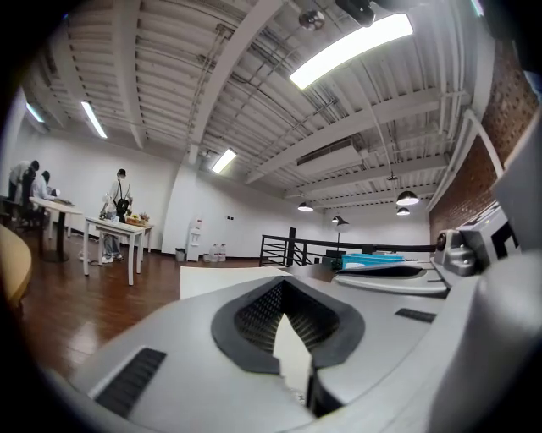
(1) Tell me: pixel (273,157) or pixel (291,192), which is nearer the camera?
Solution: Pixel (273,157) is nearer the lens.
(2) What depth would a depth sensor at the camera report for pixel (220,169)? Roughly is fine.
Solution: The depth is 2.7 metres.
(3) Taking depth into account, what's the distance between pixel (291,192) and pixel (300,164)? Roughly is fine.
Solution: The distance is about 2.1 metres.
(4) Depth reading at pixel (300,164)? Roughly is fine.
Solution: Approximately 2.8 metres.
